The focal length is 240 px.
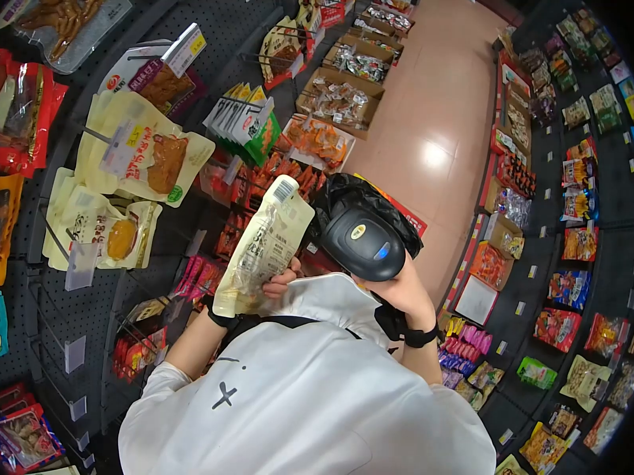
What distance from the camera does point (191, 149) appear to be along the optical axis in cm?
36.3

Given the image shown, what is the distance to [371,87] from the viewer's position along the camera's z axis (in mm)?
1162

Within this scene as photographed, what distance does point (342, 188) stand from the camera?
72.1 cm

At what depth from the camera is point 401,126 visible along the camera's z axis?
4.702ft

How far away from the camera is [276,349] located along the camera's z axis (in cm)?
25.7

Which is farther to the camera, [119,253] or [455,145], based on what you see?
[455,145]

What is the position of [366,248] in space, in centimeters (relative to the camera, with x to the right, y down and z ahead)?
(5.3, 1.2, 25.7)

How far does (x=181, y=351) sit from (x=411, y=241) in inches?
25.56

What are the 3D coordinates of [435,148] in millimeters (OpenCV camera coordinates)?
(806, -591, 1425)

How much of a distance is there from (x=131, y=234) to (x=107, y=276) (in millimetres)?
242

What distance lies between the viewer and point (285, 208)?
0.378 m

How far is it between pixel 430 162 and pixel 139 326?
1732mm

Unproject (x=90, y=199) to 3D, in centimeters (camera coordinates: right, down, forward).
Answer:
(-31.7, -5.4, 22.8)

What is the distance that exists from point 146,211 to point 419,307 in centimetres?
47.3

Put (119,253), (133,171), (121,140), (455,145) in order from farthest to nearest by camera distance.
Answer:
(455,145)
(119,253)
(133,171)
(121,140)

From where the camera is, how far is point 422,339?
0.304 m

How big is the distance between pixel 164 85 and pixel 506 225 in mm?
1746

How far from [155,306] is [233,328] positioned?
44.4cm

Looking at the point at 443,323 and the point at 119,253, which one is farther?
the point at 443,323

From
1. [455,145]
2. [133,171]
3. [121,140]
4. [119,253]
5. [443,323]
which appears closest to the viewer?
[121,140]

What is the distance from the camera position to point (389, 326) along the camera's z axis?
351mm

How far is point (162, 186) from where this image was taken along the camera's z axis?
1.098 feet
